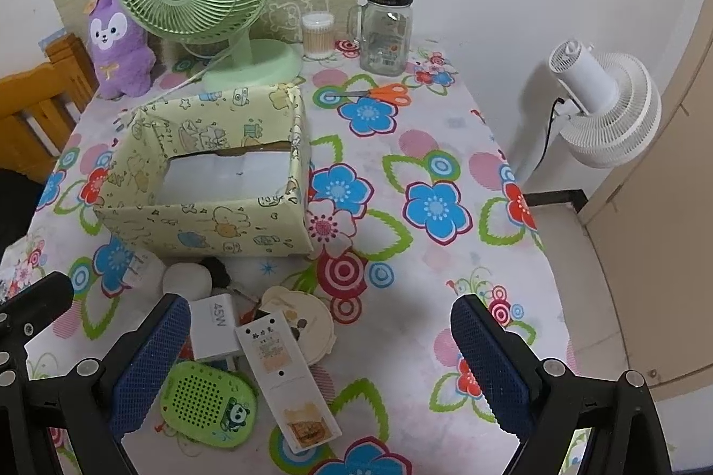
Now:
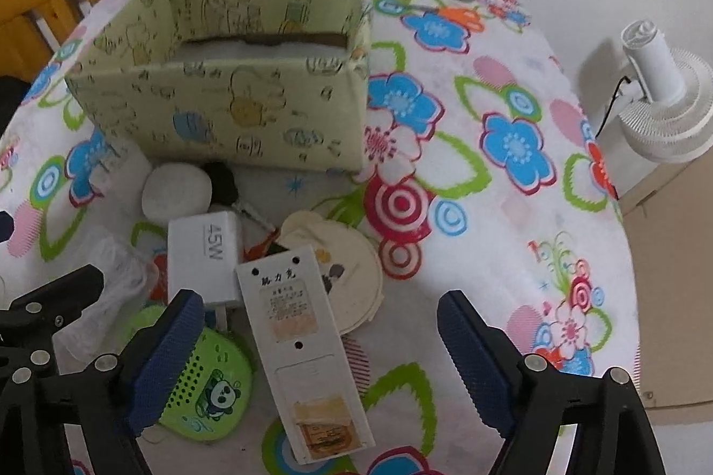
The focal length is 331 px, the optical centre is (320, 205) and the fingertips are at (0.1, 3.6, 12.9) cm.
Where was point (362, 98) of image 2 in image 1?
[299, 213]
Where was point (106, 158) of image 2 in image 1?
[132, 263]
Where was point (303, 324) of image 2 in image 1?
[282, 360]
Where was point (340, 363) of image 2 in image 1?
[309, 382]
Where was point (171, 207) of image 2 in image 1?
[185, 293]
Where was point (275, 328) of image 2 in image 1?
[265, 363]
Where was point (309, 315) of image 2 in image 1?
[285, 354]
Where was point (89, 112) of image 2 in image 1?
[114, 231]
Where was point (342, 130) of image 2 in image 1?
[290, 234]
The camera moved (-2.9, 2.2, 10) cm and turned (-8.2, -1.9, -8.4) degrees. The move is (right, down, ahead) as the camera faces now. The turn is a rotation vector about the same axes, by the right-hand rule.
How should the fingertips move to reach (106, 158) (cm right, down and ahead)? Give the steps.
Same point in image 1: (132, 263)
Lens distortion: noticeable, but triangulation still works here
Without the rotation = (132, 263) rotated by (8.2, 1.9, 8.4) degrees = (145, 188)
Shift in x = 145 - 106 = 39 px
Pixels from centre = 145 - 320 = -175 px
Depth = (focal length * move right - pixels from centre * move ahead) / shift = (331 * (-2.9) - (-175) * 10) / 39 = (-959.9 - (-1750)) / 39 = 790.1 / 39 = 20.3 cm
Right of the camera: about -15.6 cm
Down from the camera: about -3.4 cm
Offset = (right, down, depth) - fingertips = (-15.6, -3.4, 20.3) - (0.1, 3.6, 12.9) = (-15.7, -7.0, 7.4) cm
Between the fingers? no
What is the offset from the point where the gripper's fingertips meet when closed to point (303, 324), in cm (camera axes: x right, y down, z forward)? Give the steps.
Same point in image 1: (282, 360)
Lens distortion: too large to triangulate
Estimated depth: about 16.3 cm
Right of the camera: about -0.9 cm
Down from the camera: about 6.2 cm
Offset = (right, down, depth) - fingertips = (-0.9, 6.2, 16.3) - (0.1, 3.6, 12.9) = (-1.0, 2.6, 3.4) cm
Between the fingers? no
